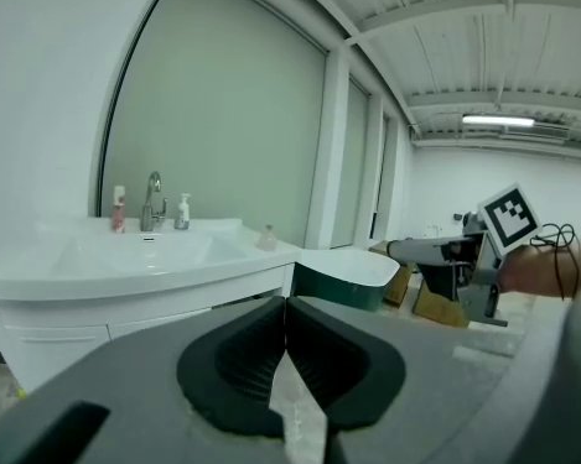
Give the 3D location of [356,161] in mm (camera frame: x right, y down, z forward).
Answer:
(838, -879, 2185)

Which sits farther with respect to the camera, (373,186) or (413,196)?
(413,196)

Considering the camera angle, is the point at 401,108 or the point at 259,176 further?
the point at 401,108

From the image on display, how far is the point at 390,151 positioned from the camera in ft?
9.172

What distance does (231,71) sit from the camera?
36.34 inches

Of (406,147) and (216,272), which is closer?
(216,272)

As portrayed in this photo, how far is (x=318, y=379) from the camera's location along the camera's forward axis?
0.085m

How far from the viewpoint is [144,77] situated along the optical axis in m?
0.618

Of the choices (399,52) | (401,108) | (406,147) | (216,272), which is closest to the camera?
(216,272)

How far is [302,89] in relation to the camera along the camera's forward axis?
138.8 centimetres

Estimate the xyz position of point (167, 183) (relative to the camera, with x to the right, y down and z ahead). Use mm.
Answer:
(-674, -252, 888)

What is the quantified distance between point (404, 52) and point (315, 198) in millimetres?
2219

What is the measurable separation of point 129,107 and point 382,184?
3.330 metres

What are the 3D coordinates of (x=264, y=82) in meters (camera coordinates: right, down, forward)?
(-0.189, -1.103, 1.114)

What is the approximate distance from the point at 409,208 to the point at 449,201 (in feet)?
2.965

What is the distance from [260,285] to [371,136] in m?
2.499

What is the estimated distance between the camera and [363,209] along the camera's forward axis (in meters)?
2.408

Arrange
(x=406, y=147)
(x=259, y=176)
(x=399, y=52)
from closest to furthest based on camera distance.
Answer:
(x=259, y=176) < (x=399, y=52) < (x=406, y=147)

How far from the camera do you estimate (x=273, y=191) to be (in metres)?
1.430

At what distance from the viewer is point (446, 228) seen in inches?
135.28

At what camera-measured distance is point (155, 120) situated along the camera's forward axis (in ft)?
2.439

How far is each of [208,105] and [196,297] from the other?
3.473 feet

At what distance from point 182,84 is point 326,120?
4.244 feet
